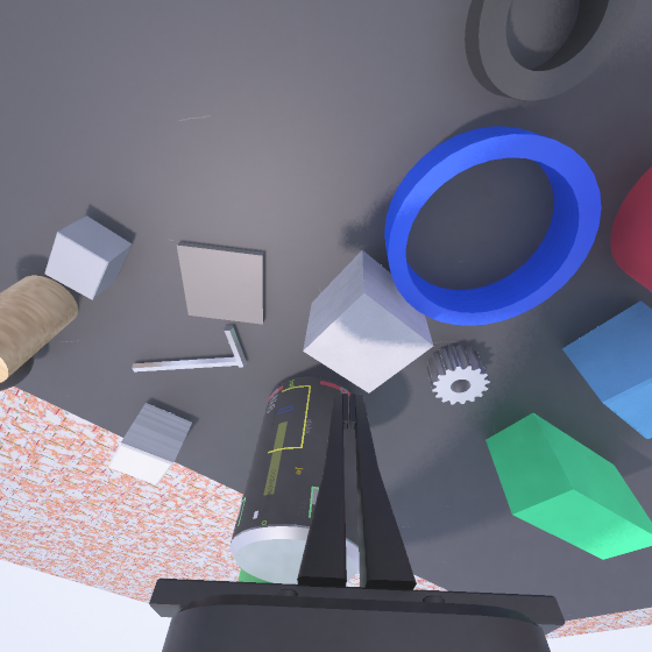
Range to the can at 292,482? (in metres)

0.184 metres

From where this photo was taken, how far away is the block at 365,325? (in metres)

0.165 metres

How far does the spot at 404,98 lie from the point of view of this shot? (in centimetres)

14.9 centimetres

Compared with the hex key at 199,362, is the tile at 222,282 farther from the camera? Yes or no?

no

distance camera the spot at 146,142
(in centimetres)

16.6 centimetres

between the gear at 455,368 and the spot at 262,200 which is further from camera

the gear at 455,368

